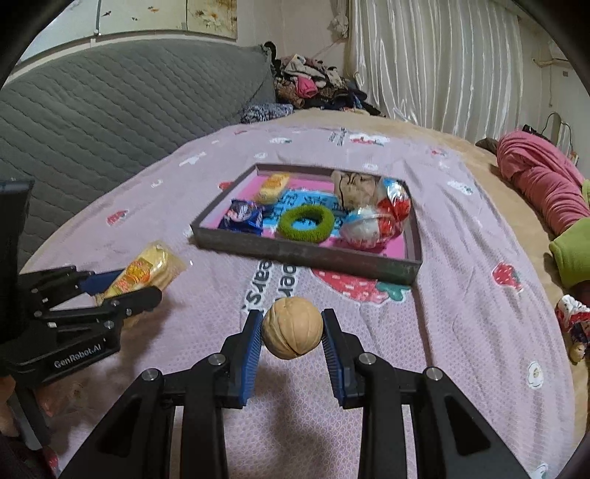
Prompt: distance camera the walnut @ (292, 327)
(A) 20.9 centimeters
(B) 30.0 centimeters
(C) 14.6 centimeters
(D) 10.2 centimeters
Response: D

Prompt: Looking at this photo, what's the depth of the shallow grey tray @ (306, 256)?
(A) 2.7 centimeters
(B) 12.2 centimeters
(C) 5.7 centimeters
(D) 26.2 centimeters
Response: D

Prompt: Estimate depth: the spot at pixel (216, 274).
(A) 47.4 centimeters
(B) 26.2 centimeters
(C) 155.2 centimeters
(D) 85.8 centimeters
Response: B

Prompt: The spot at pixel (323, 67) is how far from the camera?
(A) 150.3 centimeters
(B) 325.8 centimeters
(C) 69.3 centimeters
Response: A

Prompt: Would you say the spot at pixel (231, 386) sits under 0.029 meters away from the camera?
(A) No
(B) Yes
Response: A

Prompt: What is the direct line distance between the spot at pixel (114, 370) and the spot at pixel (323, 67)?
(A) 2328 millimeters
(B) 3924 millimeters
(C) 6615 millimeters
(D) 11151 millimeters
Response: A

